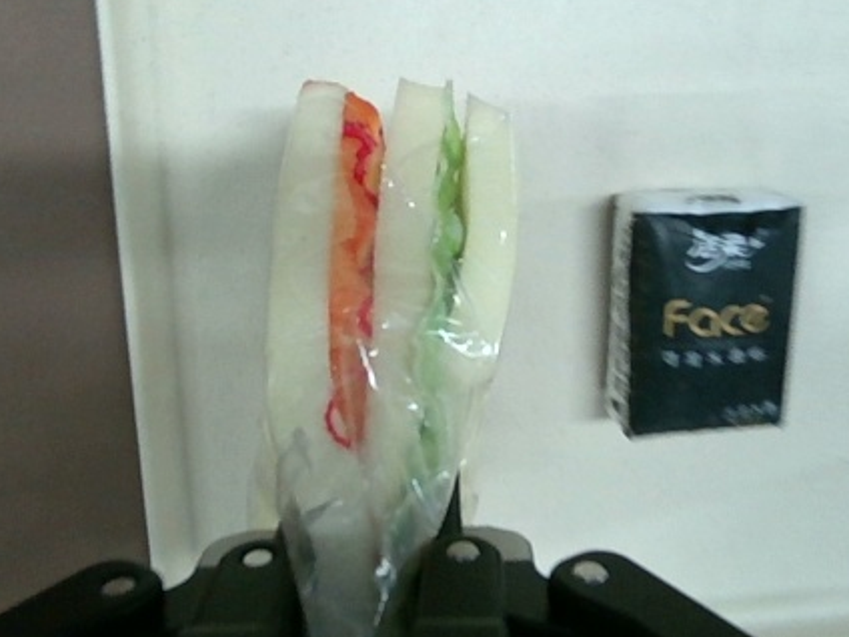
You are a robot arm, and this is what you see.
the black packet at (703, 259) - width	6 centimeters.
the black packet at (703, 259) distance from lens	24 centimeters.
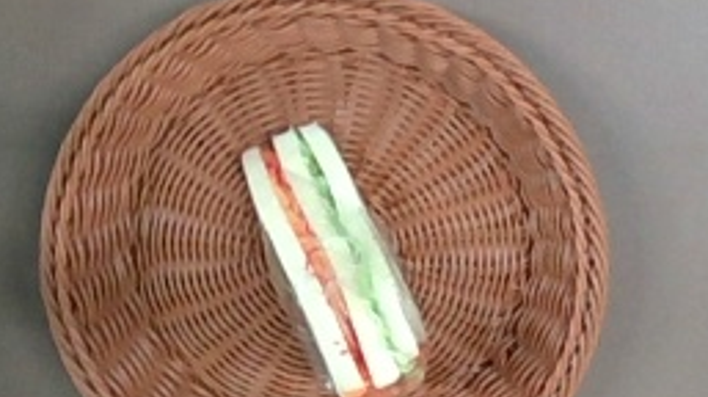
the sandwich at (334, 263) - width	5 centimeters.
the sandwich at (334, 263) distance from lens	51 centimeters.
